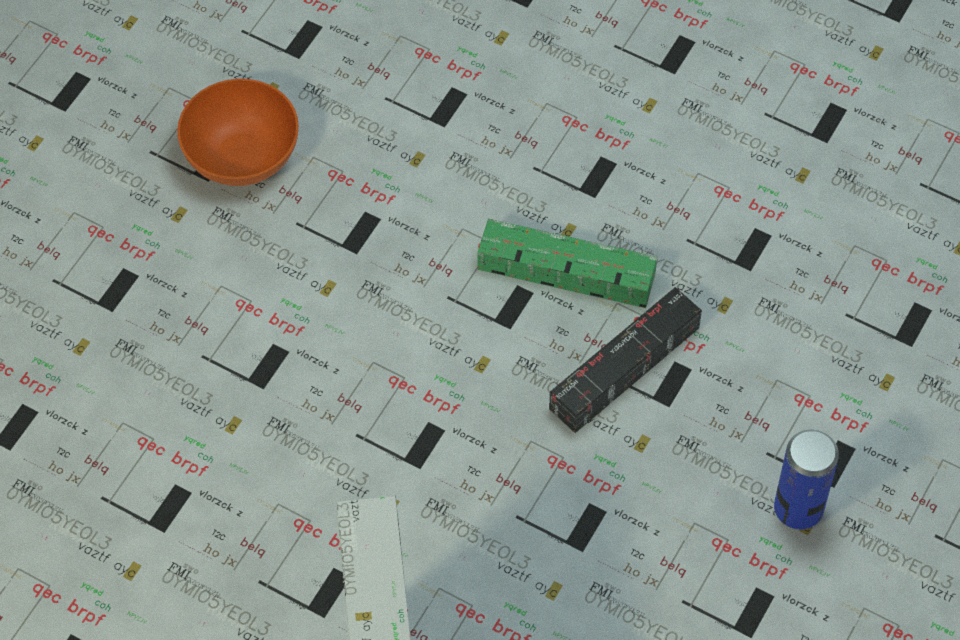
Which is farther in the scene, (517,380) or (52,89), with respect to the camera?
(52,89)

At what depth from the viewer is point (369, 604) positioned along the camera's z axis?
2.26 m

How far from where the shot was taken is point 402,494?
8.723 feet

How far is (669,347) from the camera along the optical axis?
2728 millimetres

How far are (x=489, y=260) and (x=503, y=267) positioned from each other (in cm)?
1.8

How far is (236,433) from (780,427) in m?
0.58

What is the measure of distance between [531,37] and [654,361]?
0.46 m

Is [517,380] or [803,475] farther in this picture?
[517,380]

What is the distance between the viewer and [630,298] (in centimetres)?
276.1

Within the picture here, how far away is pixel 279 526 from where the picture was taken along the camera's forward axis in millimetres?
2640

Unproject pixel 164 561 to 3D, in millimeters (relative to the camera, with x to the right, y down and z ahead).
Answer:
(-329, 252, 2621)

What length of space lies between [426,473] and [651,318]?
0.30 metres

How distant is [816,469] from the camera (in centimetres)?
252.2

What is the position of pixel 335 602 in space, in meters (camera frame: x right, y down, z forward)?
(-0.150, 0.292, 2.597)

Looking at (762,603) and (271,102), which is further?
(271,102)

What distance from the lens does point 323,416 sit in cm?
270.5

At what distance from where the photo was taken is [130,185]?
285.4 cm
